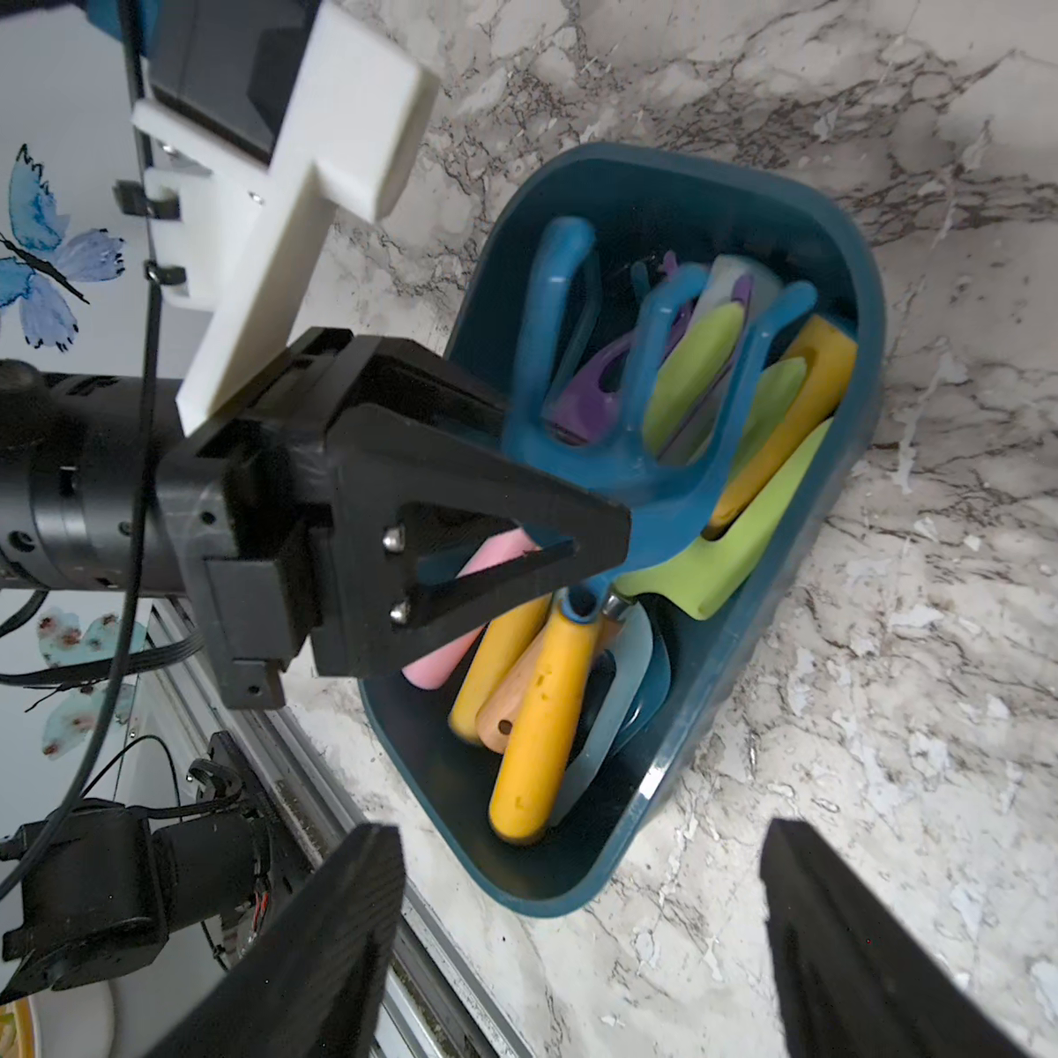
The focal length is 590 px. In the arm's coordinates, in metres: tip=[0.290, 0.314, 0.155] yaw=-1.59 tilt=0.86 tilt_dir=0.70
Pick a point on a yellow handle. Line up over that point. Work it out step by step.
Yellow handle: at (538, 751)
Where the gripper would land: (830, 730)
Error right in the image ≈ -0.091 m
Error up in the image ≈ -0.011 m
Image right, in the arm's axes = (cos(yaw), sin(yaw)) = (cos(-1.59), sin(-1.59)) = (-0.019, -1.000)
Image up, in the arm's axes = (-sin(yaw), cos(yaw)) = (1.000, -0.019)
Move = error right × image right + error up × image up = -0.091 × (-0.019, -1.000) + (-0.011) × (1.000, -0.019) = (-0.009, 0.091) m
Goal = tip + move = (0.290, 0.314) + (-0.009, 0.091) = (0.281, 0.405) m
Length of the move = √((-0.009)² + 0.091²) = 0.091 m
Lined up already (within 0.02 m)? 0.091 ≥ 0.02, so no
